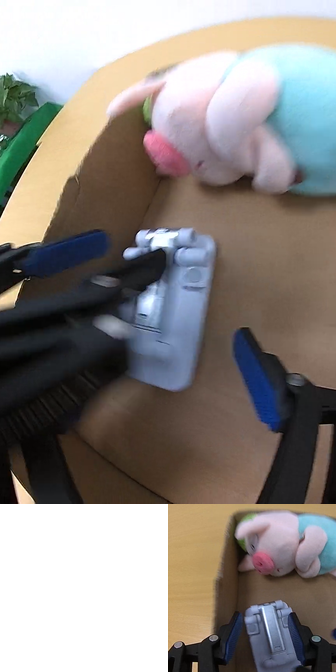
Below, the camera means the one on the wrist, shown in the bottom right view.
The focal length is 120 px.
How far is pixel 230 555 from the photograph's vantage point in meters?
0.176

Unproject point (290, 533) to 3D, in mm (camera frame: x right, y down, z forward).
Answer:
(50, -71, 144)

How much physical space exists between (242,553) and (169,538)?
26.6 centimetres

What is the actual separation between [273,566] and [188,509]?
0.446 m

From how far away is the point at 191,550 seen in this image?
10.43 inches

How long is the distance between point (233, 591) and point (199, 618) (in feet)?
0.266

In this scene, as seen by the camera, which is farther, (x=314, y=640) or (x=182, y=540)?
(x=182, y=540)

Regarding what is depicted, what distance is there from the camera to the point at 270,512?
0.172 m

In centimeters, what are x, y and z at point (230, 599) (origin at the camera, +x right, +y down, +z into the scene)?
(-2.9, 1.6, 16.7)

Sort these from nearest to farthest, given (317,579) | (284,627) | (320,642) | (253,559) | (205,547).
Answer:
1. (320,642)
2. (284,627)
3. (253,559)
4. (317,579)
5. (205,547)

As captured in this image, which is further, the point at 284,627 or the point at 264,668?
the point at 284,627

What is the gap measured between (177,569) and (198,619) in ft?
0.437

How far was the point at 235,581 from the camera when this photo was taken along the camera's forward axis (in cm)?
20.0

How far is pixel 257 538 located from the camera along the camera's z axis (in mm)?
169

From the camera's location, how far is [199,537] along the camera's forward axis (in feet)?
0.924

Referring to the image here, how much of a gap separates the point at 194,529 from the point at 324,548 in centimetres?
33.3

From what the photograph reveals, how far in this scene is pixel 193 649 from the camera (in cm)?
7.1

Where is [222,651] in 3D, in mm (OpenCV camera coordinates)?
(-20, 41, 71)

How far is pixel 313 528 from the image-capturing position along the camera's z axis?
139 millimetres

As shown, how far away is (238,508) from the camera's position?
1.087 feet

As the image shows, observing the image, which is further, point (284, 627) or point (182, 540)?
point (182, 540)

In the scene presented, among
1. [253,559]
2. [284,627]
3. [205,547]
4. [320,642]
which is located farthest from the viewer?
[205,547]

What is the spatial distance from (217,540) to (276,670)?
283mm
